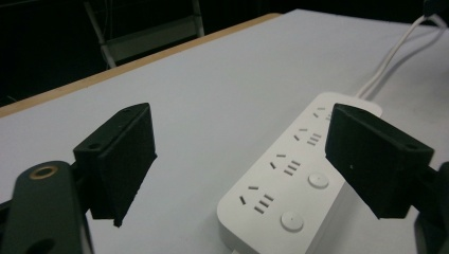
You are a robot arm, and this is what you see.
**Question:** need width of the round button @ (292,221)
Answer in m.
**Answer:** 0.015 meters

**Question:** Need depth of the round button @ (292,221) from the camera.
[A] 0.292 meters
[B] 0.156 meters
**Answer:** [B] 0.156 meters

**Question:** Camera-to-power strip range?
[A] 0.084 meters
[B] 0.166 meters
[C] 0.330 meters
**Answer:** [B] 0.166 meters

